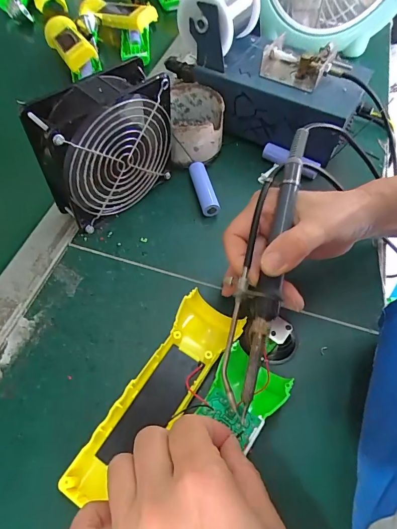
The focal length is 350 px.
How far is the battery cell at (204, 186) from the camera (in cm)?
37.3
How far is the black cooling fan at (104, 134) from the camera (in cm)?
32.1
